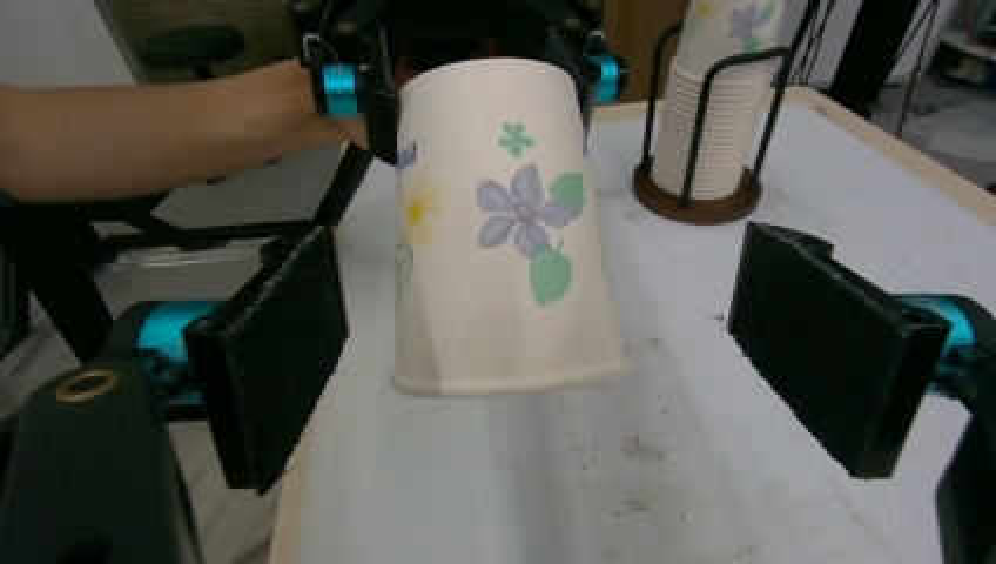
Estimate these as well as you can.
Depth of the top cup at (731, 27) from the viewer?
Close to 33.3 cm.
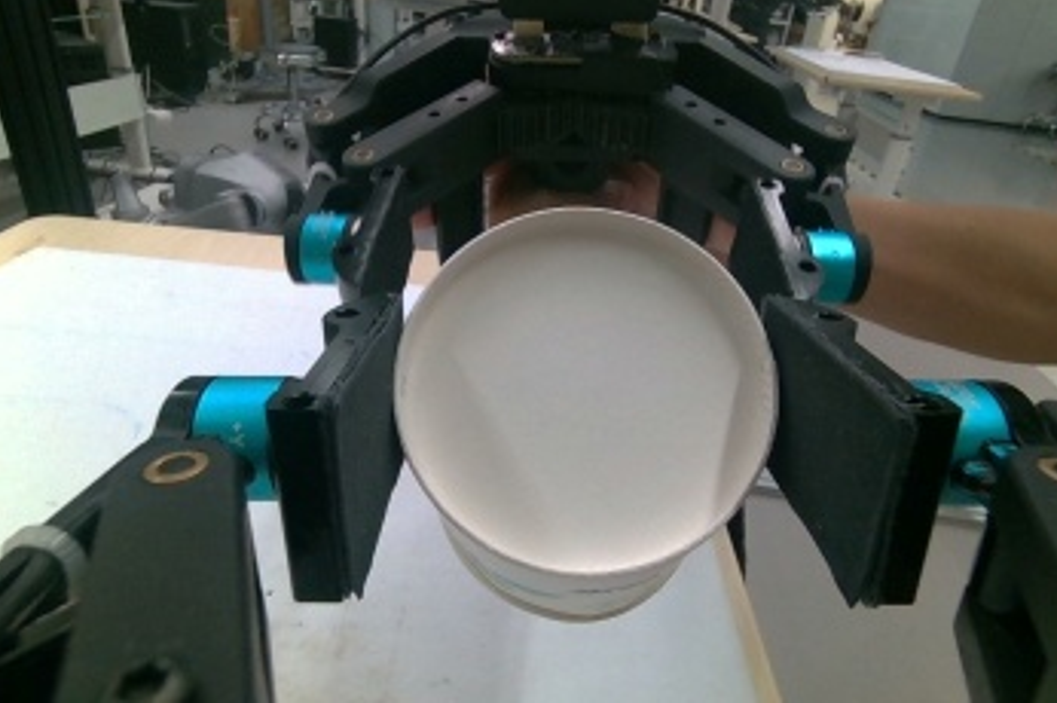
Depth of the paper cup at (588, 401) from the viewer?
Close to 8.4 cm.
